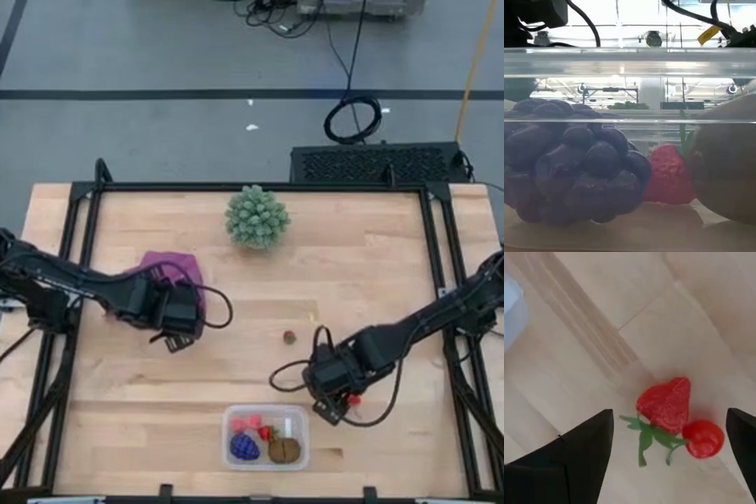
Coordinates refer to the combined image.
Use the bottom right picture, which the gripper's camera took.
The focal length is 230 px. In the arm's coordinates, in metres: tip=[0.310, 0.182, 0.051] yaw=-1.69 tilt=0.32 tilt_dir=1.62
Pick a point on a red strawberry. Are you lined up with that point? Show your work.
Red strawberry: at (665, 404)
Where the gripper would land: (681, 394)
Error right in the picture: about -0.008 m
Error up in the picture: about -0.004 m
Picture right, in the arm's axes = (cos(yaw), sin(yaw)) = (cos(-1.69), sin(-1.69)) = (-0.119, -0.993)
Picture up, in the arm's axes = (-sin(yaw), cos(yaw)) = (0.993, -0.119)
Move = error right * picture right + error up * picture up = -0.008 * (-0.119, -0.993) + (-0.004) * (0.993, -0.119) = (-0.003, 0.008) m
Goal = tip + move = (0.310, 0.182) + (-0.003, 0.008) = (0.307, 0.190) m
Distance to move = sqrt((-0.003)^2 + 0.008^2) = 0.009 m
Lined up (within 0.02 m)? 0.009 < 0.02, so yes
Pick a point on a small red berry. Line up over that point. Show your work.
Small red berry: at (703, 437)
Where the gripper would land: (681, 394)
Error right in the picture: about 0.016 m
Error up in the picture: about -0.029 m
Picture right, in the arm's axes = (cos(yaw), sin(yaw)) = (cos(-1.69), sin(-1.69)) = (-0.119, -0.993)
Picture up, in the arm's axes = (-sin(yaw), cos(yaw)) = (0.993, -0.119)
Move = error right * picture right + error up * picture up = 0.016 * (-0.119, -0.993) + (-0.029) * (0.993, -0.119) = (-0.031, -0.012) m
Goal = tip + move = (0.310, 0.182) + (-0.031, -0.012) = (0.279, 0.170) m
Distance to move = sqrt((-0.031)^2 + (-0.012)^2) = 0.033 m
Lined up before the move (within 0.02 m)? 0.033 >= 0.02, so no
